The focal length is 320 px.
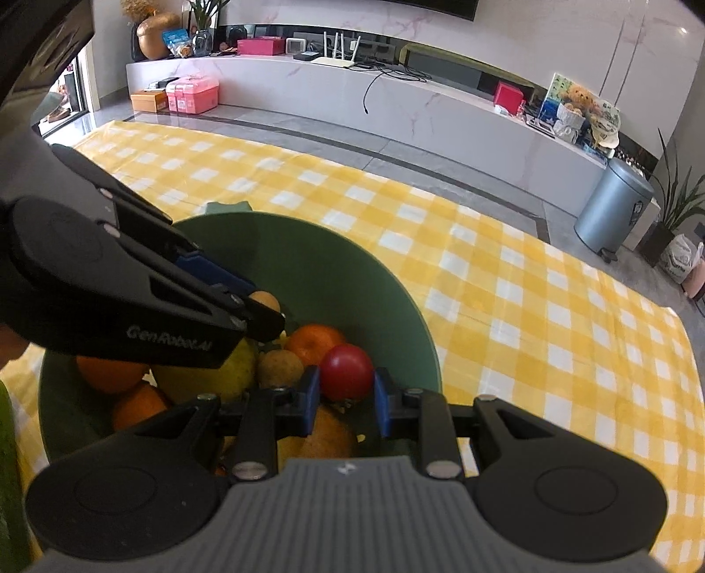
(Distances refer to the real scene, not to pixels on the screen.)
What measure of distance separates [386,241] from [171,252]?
20.9cm

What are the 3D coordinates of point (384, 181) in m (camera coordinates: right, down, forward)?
(0.046, -0.142, 0.384)

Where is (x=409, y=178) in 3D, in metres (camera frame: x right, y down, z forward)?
(0.246, -0.464, 1.218)

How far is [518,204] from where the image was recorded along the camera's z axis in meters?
1.241

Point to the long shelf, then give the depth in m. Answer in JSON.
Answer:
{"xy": [397, 97], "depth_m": 1.275}

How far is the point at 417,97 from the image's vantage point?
1241 mm

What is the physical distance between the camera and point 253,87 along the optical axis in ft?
4.805

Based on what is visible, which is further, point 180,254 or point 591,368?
point 591,368

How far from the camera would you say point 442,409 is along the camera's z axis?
8.6 cm

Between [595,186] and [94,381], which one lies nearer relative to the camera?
[94,381]

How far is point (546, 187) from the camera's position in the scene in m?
1.265

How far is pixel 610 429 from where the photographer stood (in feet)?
0.650

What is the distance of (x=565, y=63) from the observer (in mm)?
995

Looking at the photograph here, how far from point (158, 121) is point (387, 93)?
1246 mm

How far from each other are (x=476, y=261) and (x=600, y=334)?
6.29 inches

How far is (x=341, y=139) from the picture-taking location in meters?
1.385

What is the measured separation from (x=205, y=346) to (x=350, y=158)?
1.301 meters

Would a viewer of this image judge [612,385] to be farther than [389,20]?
No
